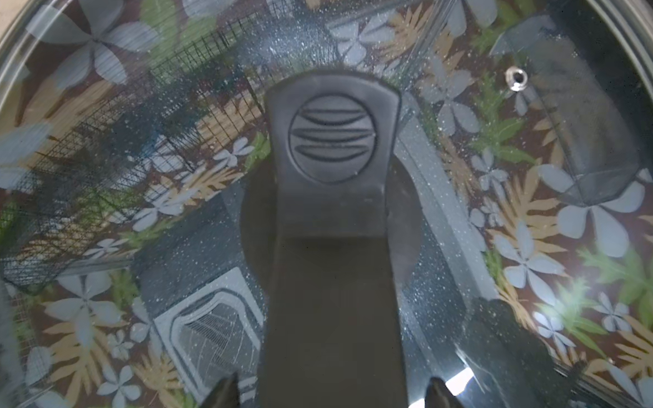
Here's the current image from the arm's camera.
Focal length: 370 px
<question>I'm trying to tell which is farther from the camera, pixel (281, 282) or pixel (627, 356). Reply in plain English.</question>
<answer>That's pixel (627, 356).</answer>
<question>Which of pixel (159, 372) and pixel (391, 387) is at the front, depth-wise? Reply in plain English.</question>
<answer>Pixel (391, 387) is nearer the lens.</answer>
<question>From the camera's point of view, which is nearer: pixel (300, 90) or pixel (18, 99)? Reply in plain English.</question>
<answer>Pixel (300, 90) is closer.</answer>
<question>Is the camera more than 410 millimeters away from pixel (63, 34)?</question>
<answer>Nope.</answer>
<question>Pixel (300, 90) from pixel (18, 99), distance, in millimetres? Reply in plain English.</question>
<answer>About 148 millimeters.</answer>
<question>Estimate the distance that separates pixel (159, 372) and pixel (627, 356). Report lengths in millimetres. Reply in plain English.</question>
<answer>Somewhere around 236 millimeters.</answer>
